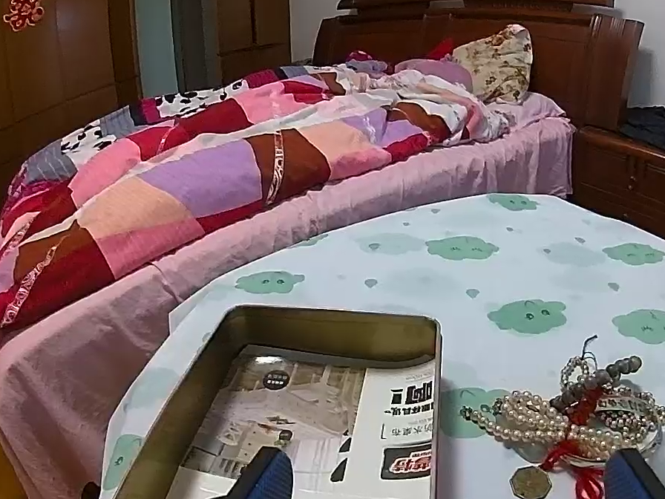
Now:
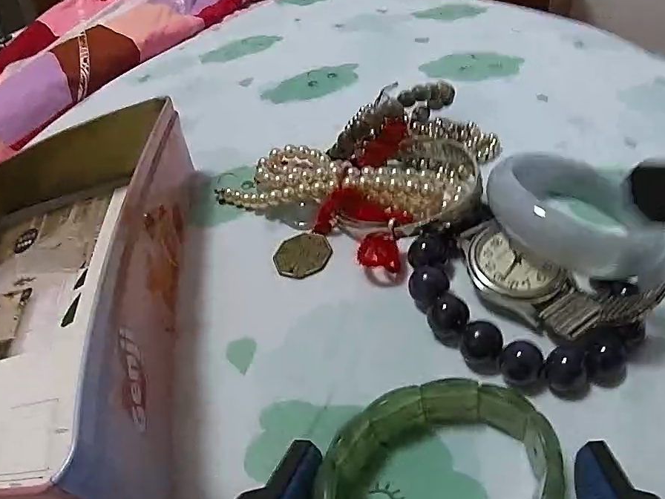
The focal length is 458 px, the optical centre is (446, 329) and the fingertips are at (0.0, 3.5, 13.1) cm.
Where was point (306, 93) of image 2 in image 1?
[526, 326]
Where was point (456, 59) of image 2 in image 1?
[640, 316]
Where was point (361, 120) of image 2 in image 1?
[581, 384]
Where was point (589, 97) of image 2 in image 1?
out of view
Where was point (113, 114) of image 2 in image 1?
[390, 317]
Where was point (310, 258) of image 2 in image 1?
[537, 488]
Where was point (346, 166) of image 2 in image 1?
[569, 421]
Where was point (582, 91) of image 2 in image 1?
out of view
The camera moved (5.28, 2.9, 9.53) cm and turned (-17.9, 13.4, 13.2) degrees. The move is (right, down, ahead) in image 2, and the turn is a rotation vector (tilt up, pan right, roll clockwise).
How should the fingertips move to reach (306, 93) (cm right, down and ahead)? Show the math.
In image 1: (526, 326)
Lens distortion: too large to triangulate
Depth by eye ≈ 24.8 cm
Right of the camera ≈ -8.7 cm
Down from the camera ≈ -14.6 cm
From the fingertips = (right, down, depth) − fingertips = (-8.7, -14.6, 24.8) − (0.0, 3.5, 13.1) = (-8.7, -18.1, 11.7) cm
Would closing now pinch that exact spot? no
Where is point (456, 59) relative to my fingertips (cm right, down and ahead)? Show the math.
In image 1: (640, 316)
Lens distortion: too large to triangulate
Depth by eye ≈ 27.4 cm
Right of the camera ≈ 0.7 cm
Down from the camera ≈ -18.5 cm
From the fingertips = (right, down, depth) − fingertips = (0.7, -18.5, 27.4) − (0.0, 3.5, 13.1) = (0.7, -22.0, 14.3) cm
Would closing now pinch that exact spot? no
